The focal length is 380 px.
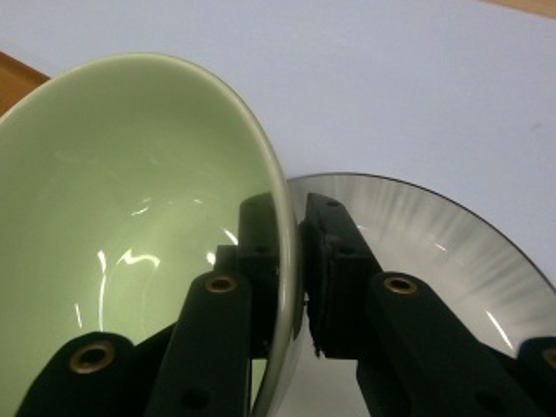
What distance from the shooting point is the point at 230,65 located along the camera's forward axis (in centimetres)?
27.7

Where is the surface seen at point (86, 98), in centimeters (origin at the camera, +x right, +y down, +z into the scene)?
(-6.7, -3.8, 12.6)

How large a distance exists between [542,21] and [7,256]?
0.353 metres

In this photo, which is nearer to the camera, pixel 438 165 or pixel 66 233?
pixel 66 233

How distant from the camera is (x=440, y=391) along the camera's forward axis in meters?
0.047

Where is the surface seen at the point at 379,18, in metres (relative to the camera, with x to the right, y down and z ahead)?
(0.076, -0.144, 0.289)

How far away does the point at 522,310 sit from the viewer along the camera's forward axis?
6.55 inches

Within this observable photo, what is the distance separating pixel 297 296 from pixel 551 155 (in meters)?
0.215

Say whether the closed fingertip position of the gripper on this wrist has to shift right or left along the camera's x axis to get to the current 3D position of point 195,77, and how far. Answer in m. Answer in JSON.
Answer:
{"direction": "left", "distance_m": 0.023}

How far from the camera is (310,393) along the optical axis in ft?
0.565

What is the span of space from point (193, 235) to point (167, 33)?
8.52 inches

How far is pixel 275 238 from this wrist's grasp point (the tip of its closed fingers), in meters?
0.031

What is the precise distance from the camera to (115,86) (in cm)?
12.2

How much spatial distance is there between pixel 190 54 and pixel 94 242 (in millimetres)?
182

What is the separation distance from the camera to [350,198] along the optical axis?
0.192 metres

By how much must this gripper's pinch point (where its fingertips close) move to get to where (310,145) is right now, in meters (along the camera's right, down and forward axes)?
(0.019, -0.046, 0.126)

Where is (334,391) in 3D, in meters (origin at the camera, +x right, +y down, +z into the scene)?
(0.025, 0.083, 0.172)

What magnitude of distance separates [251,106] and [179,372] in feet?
0.744

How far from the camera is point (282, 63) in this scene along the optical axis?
0.900 feet

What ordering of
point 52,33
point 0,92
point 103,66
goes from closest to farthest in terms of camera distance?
1. point 103,66
2. point 0,92
3. point 52,33

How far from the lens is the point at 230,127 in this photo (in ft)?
0.347

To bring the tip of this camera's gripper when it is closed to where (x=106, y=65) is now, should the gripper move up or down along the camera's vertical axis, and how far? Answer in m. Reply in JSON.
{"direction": "up", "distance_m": 0.051}

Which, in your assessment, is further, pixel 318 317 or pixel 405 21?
pixel 405 21

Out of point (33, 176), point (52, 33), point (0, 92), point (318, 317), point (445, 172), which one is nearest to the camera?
point (318, 317)

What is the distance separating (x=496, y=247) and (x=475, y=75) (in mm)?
137

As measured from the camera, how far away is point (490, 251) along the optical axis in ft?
0.577

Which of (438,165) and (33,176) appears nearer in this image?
(33,176)
